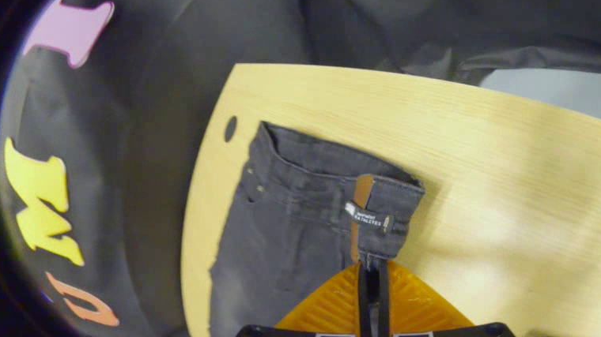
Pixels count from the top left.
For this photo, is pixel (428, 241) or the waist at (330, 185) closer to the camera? Pixel (428, 241).
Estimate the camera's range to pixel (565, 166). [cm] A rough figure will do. About 10 centimetres.
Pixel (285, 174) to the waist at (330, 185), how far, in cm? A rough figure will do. About 6 centimetres.
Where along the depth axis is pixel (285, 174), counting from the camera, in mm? About 287 millimetres.
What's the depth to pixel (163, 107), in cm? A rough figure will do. About 55 centimetres.
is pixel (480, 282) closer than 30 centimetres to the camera Yes.
